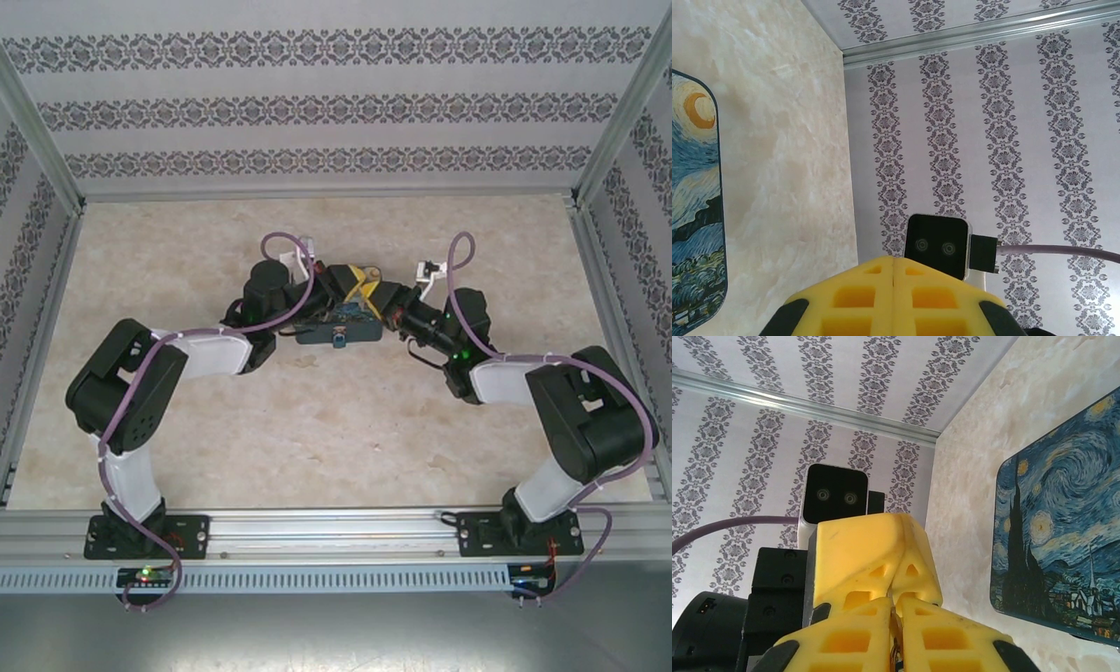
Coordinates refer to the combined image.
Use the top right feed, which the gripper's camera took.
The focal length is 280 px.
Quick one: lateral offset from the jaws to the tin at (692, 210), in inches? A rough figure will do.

left 4 inches

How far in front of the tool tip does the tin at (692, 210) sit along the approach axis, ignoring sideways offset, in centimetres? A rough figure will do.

5 centimetres

